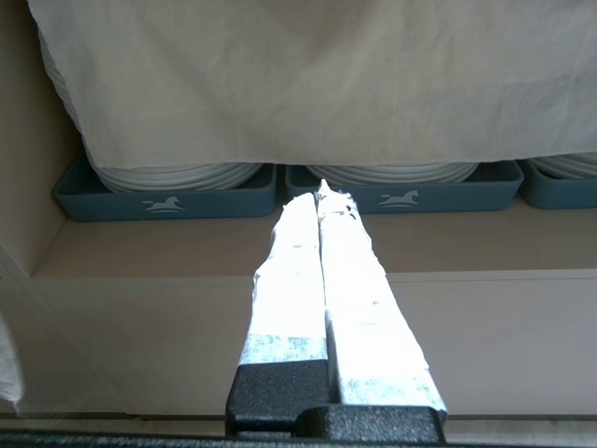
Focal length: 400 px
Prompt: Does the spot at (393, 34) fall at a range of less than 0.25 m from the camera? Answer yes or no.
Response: no

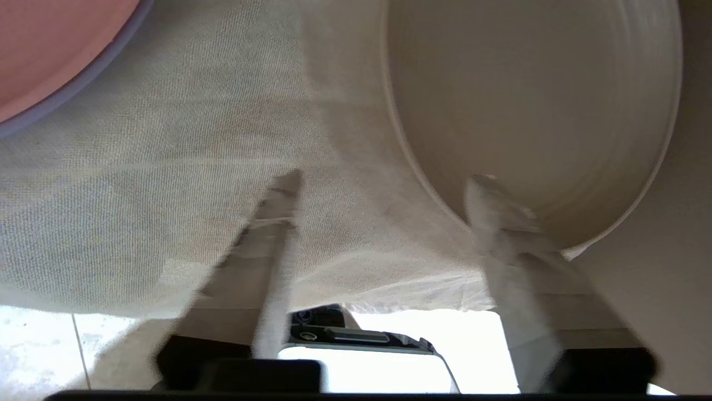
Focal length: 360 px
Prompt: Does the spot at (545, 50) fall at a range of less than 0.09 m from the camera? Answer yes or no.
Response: no

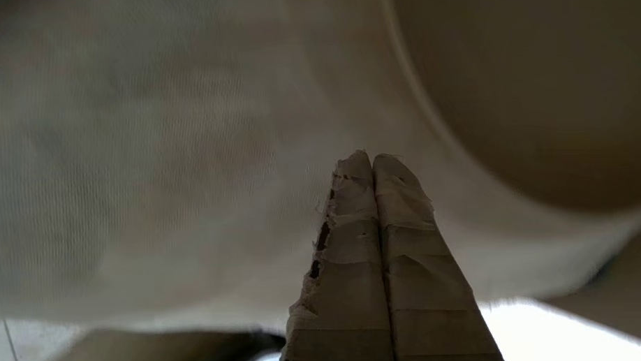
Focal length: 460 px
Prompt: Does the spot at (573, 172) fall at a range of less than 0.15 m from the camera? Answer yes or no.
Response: no

